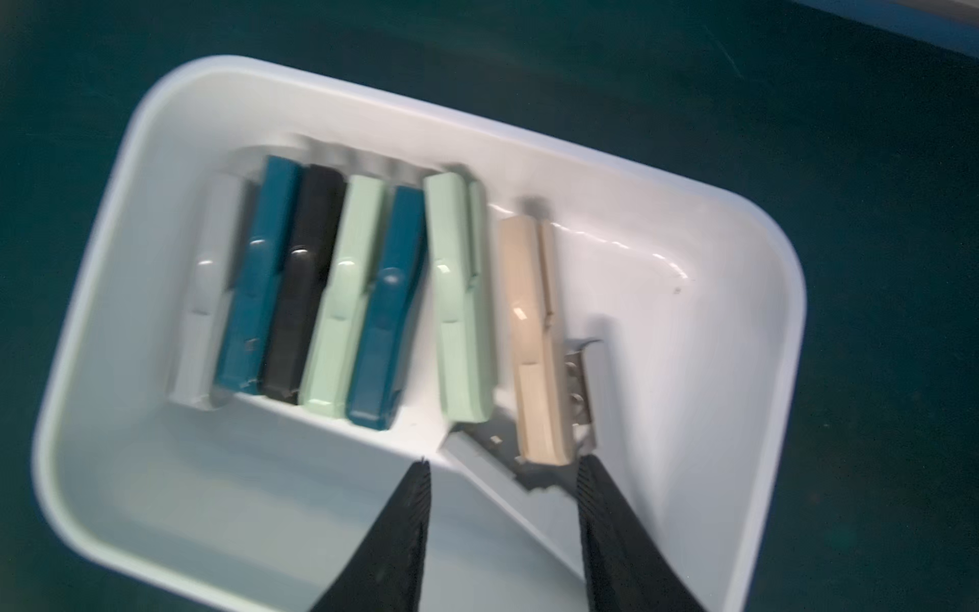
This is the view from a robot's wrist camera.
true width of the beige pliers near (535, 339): 3 cm
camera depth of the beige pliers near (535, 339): 21 cm
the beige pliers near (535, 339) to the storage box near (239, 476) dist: 21 cm
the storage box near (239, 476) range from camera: 22 cm
